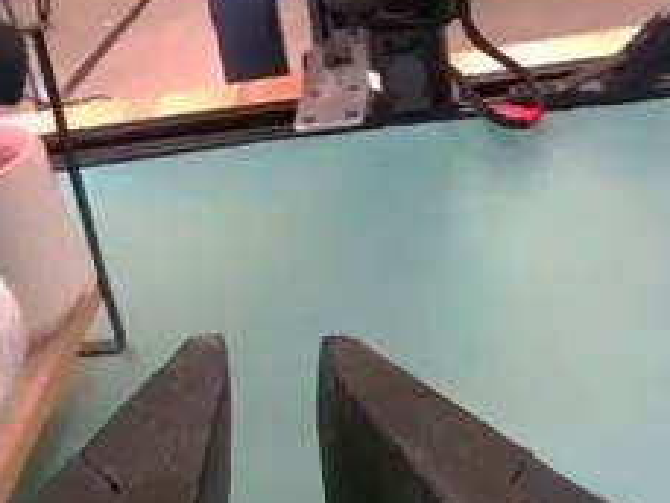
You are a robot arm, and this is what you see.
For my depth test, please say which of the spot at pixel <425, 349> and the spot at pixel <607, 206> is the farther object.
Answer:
the spot at pixel <607, 206>
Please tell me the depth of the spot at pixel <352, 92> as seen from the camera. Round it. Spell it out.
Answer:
twenty-eight inches
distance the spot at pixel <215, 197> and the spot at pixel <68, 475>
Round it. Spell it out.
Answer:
twenty-three inches
